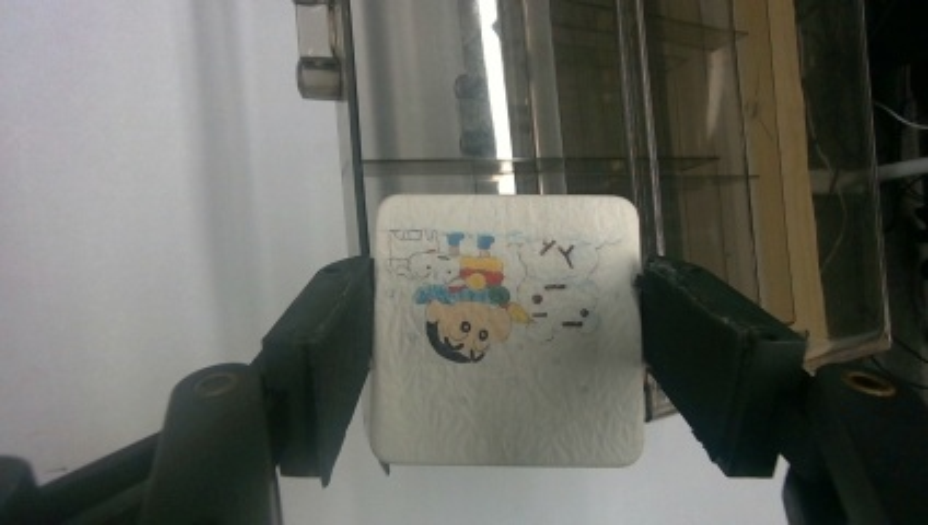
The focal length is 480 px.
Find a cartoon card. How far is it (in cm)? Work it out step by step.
Pixel: (506, 372)
Edge pixels: (505, 464), (509, 198)
Size in pixels = sqrt((509 - 505)**2 + (464 - 198)**2) = 266 px
Physical size ~ 4.9 cm
Depth = focal length * physical size / size in pixels = 480 * 4.9 / 266 = 8.8 cm
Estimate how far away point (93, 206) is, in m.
0.17
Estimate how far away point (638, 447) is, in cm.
8.6
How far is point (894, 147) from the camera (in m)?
1.30
